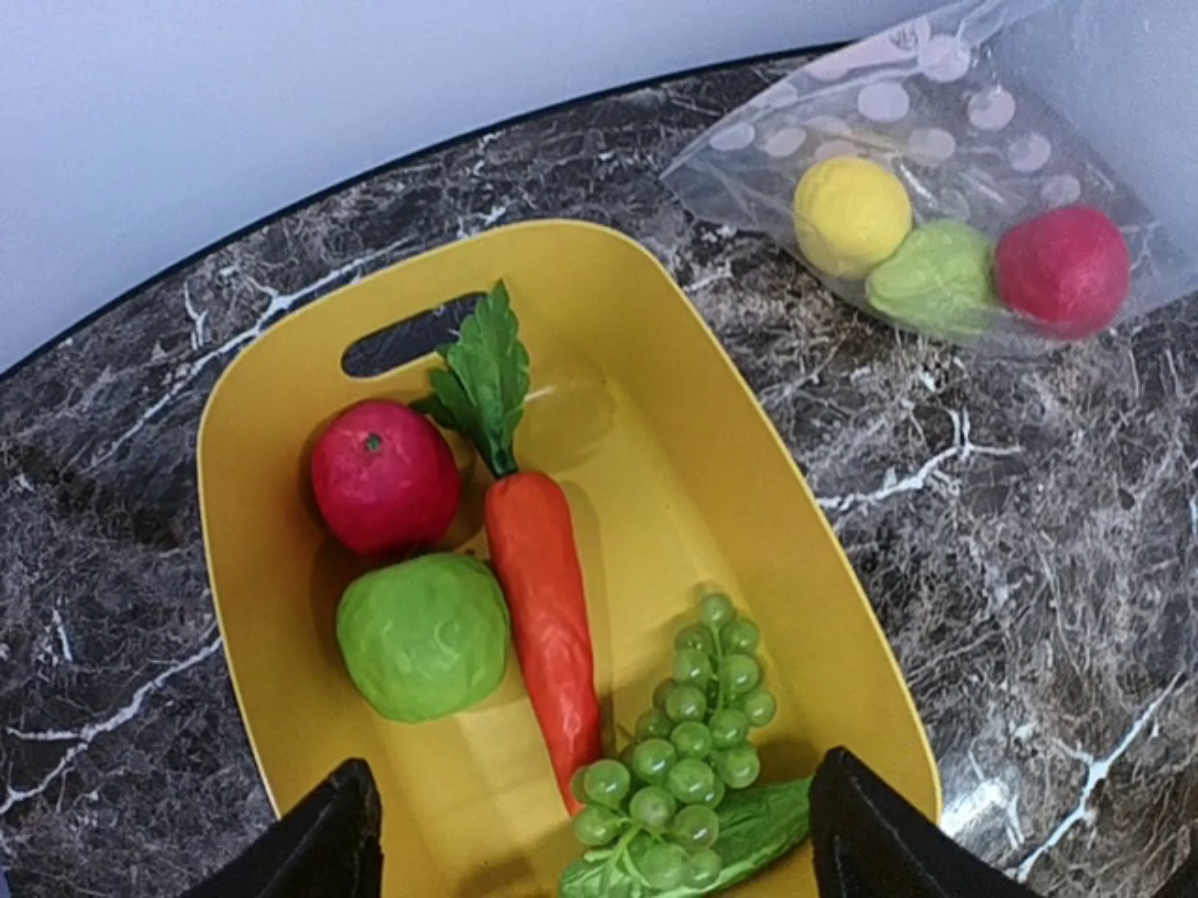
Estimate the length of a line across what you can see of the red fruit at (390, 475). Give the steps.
Real size ≈ 6.7 cm
Edge pixels: (316, 500), (451, 455)
Size in the image = √((451 − 316)² + (500 − 455)²) = 142 px
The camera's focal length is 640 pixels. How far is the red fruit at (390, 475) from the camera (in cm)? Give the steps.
Depth = focal length × real size ÷ size in the image = 640 × 6.7 ÷ 142 = 30.2 cm
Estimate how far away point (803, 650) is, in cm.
24.8
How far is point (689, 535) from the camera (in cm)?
32.2
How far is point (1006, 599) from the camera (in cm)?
30.3
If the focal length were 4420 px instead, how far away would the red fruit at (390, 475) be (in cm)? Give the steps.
Depth = focal length × real size ÷ size in the image = 4420 × 6.7 ÷ 142 = 208.5 cm
